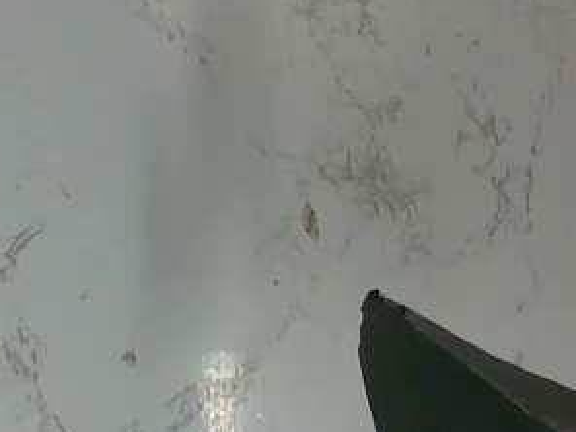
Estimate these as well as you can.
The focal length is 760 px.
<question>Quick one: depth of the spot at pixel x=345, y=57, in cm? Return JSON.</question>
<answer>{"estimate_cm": 28.0}</answer>
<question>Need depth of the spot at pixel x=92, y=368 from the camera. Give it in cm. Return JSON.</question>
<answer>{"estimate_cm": 26.3}</answer>
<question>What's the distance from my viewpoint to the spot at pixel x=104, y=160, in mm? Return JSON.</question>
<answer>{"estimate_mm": 263}</answer>
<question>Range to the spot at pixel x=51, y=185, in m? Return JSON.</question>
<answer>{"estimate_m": 0.260}</answer>
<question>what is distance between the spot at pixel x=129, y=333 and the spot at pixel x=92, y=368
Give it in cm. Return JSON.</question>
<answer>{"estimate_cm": 1.8}</answer>
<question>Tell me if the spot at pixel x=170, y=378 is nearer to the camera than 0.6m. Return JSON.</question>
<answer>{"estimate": true}</answer>
